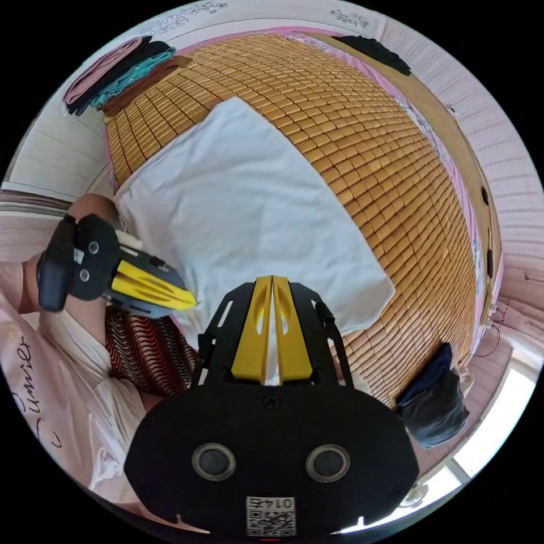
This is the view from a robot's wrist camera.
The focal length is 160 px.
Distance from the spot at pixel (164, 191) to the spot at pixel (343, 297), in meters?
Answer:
It comes to 0.335 meters.
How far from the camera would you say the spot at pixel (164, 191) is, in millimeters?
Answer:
Looks like 196 millimeters.
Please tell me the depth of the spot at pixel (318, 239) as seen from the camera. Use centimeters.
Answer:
I'd estimate 22.6 centimeters.
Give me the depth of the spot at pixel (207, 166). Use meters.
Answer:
Looks like 0.198 meters.
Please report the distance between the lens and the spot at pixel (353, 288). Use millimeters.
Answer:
About 241 millimeters from the camera.
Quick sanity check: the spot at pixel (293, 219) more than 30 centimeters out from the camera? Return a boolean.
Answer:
false
